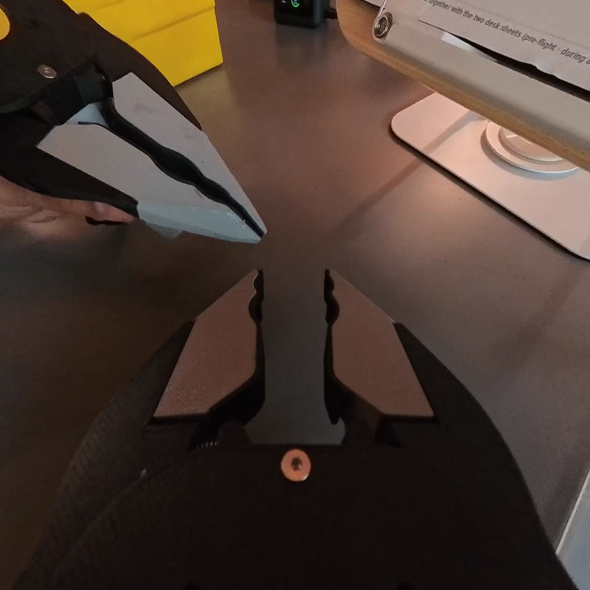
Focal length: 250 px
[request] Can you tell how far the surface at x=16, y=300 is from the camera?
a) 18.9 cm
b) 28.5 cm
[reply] a
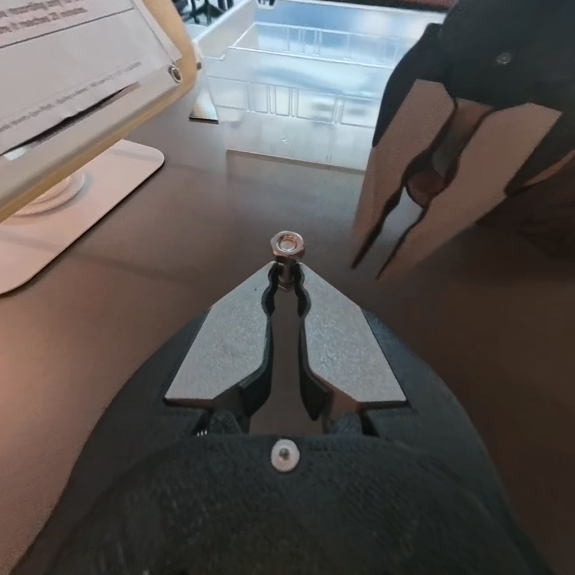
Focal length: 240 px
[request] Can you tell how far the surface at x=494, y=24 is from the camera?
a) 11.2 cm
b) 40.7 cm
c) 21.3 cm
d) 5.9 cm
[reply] a
